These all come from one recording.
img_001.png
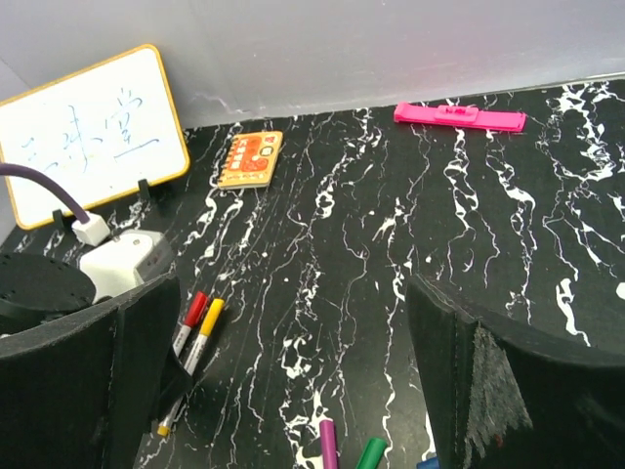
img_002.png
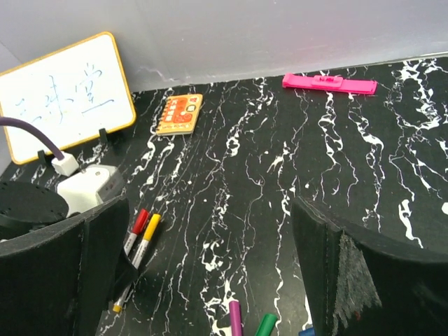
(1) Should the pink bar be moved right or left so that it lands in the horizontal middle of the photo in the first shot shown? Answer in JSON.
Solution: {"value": "left"}
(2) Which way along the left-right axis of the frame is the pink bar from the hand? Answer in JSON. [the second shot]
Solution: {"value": "right"}
